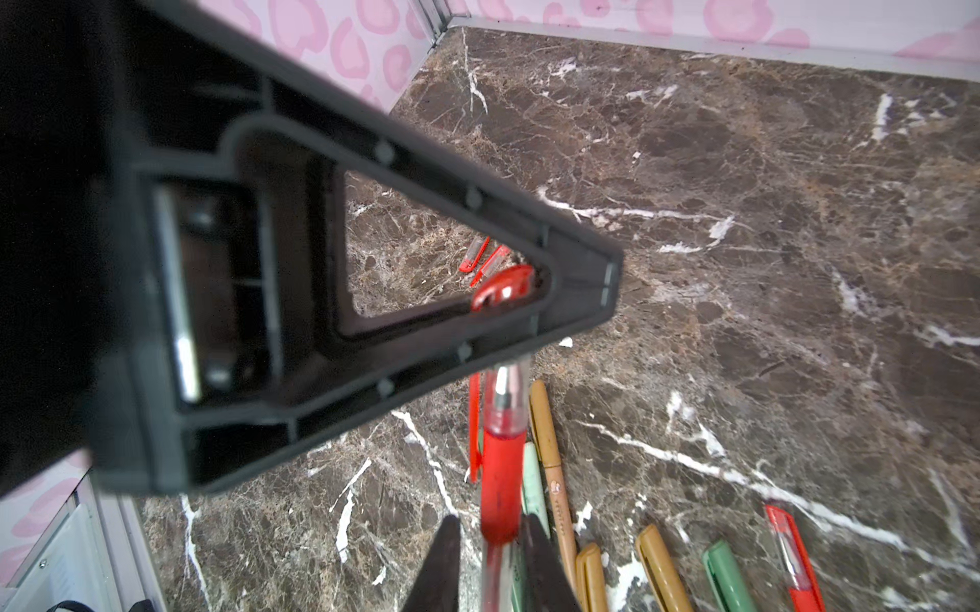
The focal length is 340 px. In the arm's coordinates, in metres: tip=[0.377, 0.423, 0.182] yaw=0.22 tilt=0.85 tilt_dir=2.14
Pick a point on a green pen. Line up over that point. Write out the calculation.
Green pen: pixel (730, 587)
Going straight down, the gripper lands at: (487, 502)
Gap right in the image ≈ 0.081 m
Gap up in the image ≈ -0.059 m
Image right, in the arm's axes = (cos(yaw), sin(yaw)) = (cos(0.22), sin(0.22)) = (0.976, 0.218)
Image up, in the arm's axes = (-sin(yaw), cos(yaw)) = (-0.218, 0.976)
Move = gap right × image right + gap up × image up = 0.081 × (0.976, 0.218) + (-0.059) × (-0.218, 0.976) = (0.092, -0.040) m
New position = tip + move = (0.377, 0.423) + (0.092, -0.040) = (0.469, 0.383) m
Distance to move = √(0.092² + (-0.040)²) = 0.100 m
Already lined up (within 0.02 m)? 0.100 ≥ 0.02, so no
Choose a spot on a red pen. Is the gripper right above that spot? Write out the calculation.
Red pen: pixel (804, 591)
Going straight down, the gripper lands at: (487, 502)
Gap right in the image ≈ 0.115 m
Gap up in the image ≈ -0.057 m
Image right, in the arm's axes = (cos(yaw), sin(yaw)) = (cos(0.22), sin(0.22)) = (0.976, 0.218)
Image up, in the arm's axes = (-sin(yaw), cos(yaw)) = (-0.218, 0.976)
Move = gap right × image right + gap up × image up = 0.115 × (0.976, 0.218) + (-0.057) × (-0.218, 0.976) = (0.125, -0.031) m
New position = tip + move = (0.377, 0.423) + (0.125, -0.031) = (0.502, 0.392) m
Distance to move = √(0.125² + (-0.031)²) = 0.129 m
Lined up (within 0.02 m)? 0.129 ≥ 0.02, so no
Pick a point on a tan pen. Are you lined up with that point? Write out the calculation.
Tan pen: pixel (542, 426)
Going straight down, the gripper lands at: (487, 502)
Gap right in the image ≈ -0.022 m, ignoring height (the point only appears right of the landing spot because of the viewpoint)
Gap up in the image ≈ 0.021 m
Image right, in the arm's axes = (cos(yaw), sin(yaw)) = (cos(0.22), sin(0.22)) = (0.976, 0.218)
Image up, in the arm's axes = (-sin(yaw), cos(yaw)) = (-0.218, 0.976)
Move = gap right × image right + gap up × image up = -0.022 × (0.976, 0.218) + 0.021 × (-0.218, 0.976) = (-0.026, 0.016) m
New position = tip + move = (0.377, 0.423) + (-0.026, 0.016) = (0.351, 0.439) m
Distance to move = √((-0.026)² + 0.016²) = 0.031 m
Lined up (within 0.02 m)? 0.031 ≥ 0.02, so no
